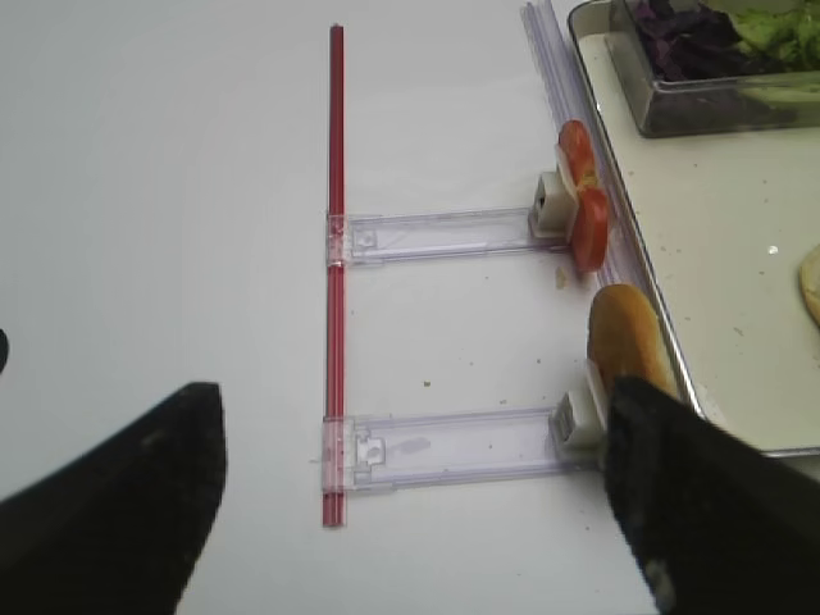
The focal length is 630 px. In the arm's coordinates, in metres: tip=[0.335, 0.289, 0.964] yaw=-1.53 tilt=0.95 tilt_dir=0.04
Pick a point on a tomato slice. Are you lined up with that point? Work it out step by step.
Tomato slice: pixel (583, 212)
Where the gripper would land if lowered vertically: (410, 576)
Offset right in the image ≈ 0.092 m
Offset up in the image ≈ 0.167 m
Image right, in the arm's axes = (cos(yaw), sin(yaw)) = (cos(-1.53), sin(-1.53)) = (0.041, -0.999)
Image up, in the arm's axes = (-sin(yaw), cos(yaw)) = (0.999, 0.041)
Move = offset right × image right + offset up × image up = 0.092 × (0.041, -0.999) + 0.167 × (0.999, 0.041) = (0.171, -0.085) m
Goal = tip + move = (0.335, 0.289) + (0.171, -0.085) = (0.506, 0.204) m
Length of the move = √(0.171² + (-0.085)²) = 0.191 m
Lined up (within 0.02 m)? 0.191 ≥ 0.02, so no
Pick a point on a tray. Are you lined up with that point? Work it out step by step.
Tray: pixel (718, 256)
Where the gripper would land if lowered vertically: (410, 576)
Offset right in the image ≈ 0.179 m
Offset up in the image ≈ 0.167 m
Image right, in the arm's axes = (cos(yaw), sin(yaw)) = (cos(-1.53), sin(-1.53)) = (0.041, -0.999)
Image up, in the arm's axes = (-sin(yaw), cos(yaw)) = (0.999, 0.041)
Move = offset right × image right + offset up × image up = 0.179 × (0.041, -0.999) + 0.167 × (0.999, 0.041) = (0.174, -0.172) m
Goal = tip + move = (0.335, 0.289) + (0.174, -0.172) = (0.509, 0.117) m
Length of the move = √(0.174² + (-0.172)²) = 0.245 m
Lined up (within 0.02 m)? 0.245 ≥ 0.02, so no
